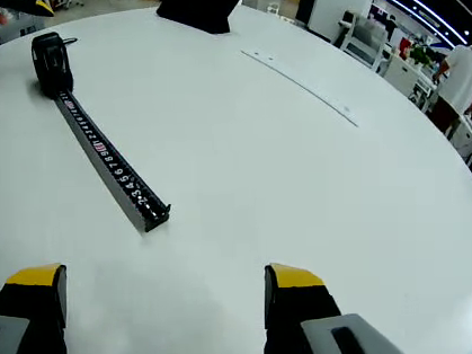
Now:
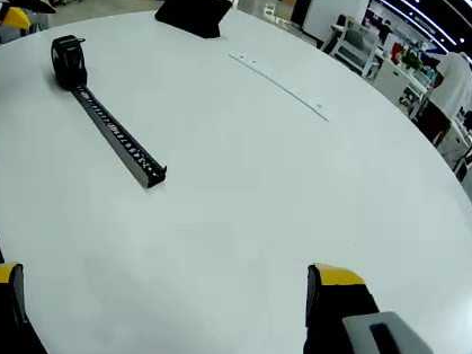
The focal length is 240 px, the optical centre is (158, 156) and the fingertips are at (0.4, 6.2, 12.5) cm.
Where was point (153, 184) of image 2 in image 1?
[151, 228]
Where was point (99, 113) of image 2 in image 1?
[84, 127]
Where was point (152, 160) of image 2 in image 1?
[151, 194]
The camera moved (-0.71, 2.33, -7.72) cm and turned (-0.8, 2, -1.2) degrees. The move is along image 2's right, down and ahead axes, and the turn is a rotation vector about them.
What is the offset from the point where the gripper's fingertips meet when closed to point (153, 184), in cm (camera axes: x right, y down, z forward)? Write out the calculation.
In image 1: (151, 228)
Lens distortion: small
Corrected for the turn = (151, 228) rotated by (0.8, -2, 1.2) degrees = (141, 224)
Parallax in y = 224 - 184 = 40 px
Pixels from centre = 224 - 156 = 68 px
Depth = (focal length * move down - pixels from centre * move ahead) / parallax = (240 * 2.33 - 68 * (-7.72)) / 40 = (559.2 - (-524.96)) / 40 = 1084.16 / 40 = 27.1 cm
Right of the camera ≈ -0.6 cm
Down from the camera ≈ 3.3 cm
From the fingertips = (right, down, depth) - fingertips = (-0.6, 3.3, 27.1) - (0.4, 6.2, 12.5) = (-1.0, -2.9, 14.6) cm
If I closed now, would that point be between the fingertips? no
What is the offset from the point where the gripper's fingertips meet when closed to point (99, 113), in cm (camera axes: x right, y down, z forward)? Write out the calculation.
In image 1: (84, 127)
Lens distortion: small
Corrected for the turn = (84, 127) rotated by (0.8, -2, 1.2) degrees = (75, 122)
Parallax in x = 75 - 99 = -24 px
Pixels from centre = 75 - 158 = -83 px
Depth = (focal length * move right - pixels from centre * move ahead) / parallax = (240 * (-0.71) - (-83) * (-7.72)) / (-24) = (-170.4 - 640.76) / (-24) = -811.16 / (-24) = 33.8 cm
Right of the camera ≈ -8.5 cm
Down from the camera ≈ -6.2 cm
From the fingertips = (right, down, depth) - fingertips = (-8.5, -6.2, 33.8) - (0.4, 6.2, 12.5) = (-8.9, -12.4, 21.3) cm
If I closed now, would that point be between the fingertips? no
